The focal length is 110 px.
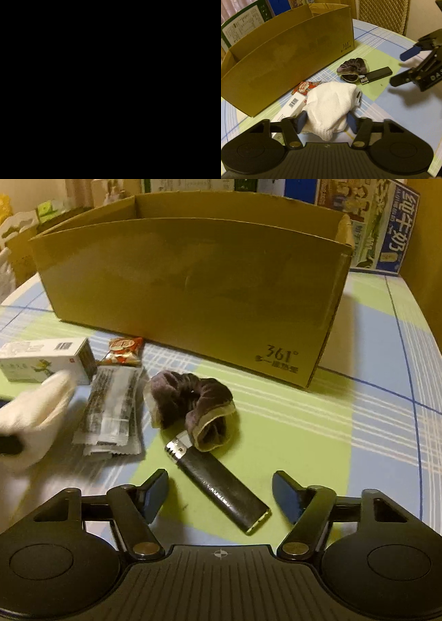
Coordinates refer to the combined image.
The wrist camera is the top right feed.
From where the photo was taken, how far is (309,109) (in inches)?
6.29

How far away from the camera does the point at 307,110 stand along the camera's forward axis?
159 millimetres

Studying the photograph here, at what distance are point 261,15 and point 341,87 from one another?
0.383 metres

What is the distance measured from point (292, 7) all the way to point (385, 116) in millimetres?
491

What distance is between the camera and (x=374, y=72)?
22.7 cm

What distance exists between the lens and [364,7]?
2.245ft

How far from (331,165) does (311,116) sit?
0.109 m

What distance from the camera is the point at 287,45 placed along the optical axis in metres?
0.173

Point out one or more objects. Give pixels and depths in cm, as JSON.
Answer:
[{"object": "open cardboard box", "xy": [286, 59], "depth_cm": 18.9}]

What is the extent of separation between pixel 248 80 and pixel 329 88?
15.1 cm

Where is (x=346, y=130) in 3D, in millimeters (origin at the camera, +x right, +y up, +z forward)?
(25, -69, 176)

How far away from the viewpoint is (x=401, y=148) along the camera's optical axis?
5.0cm

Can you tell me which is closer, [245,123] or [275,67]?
[275,67]

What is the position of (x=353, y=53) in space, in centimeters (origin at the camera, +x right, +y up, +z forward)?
(6.2, 9.9, 28.8)

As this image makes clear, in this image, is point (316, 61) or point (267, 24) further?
point (267, 24)

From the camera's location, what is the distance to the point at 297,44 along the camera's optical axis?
0.182 meters

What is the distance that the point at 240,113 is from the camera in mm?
230

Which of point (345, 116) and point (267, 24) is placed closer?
point (345, 116)
